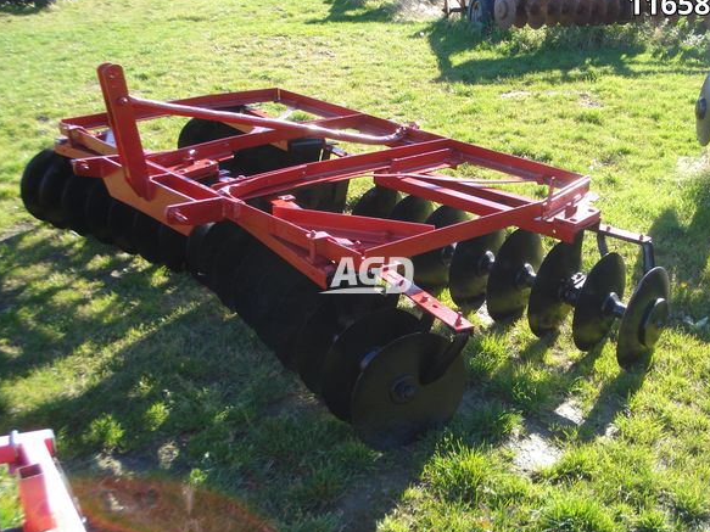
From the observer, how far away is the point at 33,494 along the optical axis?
5.05 ft

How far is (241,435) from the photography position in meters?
2.82

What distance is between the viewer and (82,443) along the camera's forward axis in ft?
9.01

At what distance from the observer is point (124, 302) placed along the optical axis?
3775 mm

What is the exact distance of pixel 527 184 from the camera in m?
5.24

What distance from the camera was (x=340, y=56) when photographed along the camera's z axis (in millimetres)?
9931

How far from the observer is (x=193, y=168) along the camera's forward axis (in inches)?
135

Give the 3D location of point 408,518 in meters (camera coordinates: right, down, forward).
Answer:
(0.18, 0.84, 2.42)

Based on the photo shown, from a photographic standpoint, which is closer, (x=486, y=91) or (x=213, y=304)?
(x=213, y=304)

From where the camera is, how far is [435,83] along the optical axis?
27.1ft

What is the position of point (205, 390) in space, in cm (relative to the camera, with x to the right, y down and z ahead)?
(-63, 52, 307)

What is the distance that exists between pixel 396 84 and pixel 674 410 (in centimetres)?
599

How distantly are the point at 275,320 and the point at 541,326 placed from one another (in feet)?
4.03

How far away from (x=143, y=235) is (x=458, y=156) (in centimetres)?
171

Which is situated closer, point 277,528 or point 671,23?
point 277,528

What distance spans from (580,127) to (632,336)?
388 centimetres

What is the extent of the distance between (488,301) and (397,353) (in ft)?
3.37

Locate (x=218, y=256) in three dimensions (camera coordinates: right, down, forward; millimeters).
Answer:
(-627, -45, 3381)

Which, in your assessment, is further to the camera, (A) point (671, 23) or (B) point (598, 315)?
(A) point (671, 23)

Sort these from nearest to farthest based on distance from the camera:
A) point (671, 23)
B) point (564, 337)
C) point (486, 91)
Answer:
point (564, 337) → point (486, 91) → point (671, 23)

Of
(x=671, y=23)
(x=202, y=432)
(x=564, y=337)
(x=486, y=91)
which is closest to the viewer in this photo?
(x=202, y=432)

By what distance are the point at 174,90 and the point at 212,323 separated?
5.53 m

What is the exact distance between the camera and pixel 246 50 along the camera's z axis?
10743 millimetres
